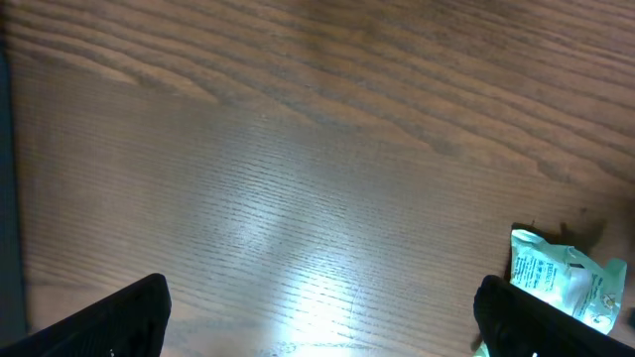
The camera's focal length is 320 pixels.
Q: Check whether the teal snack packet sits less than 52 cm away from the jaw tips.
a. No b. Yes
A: b
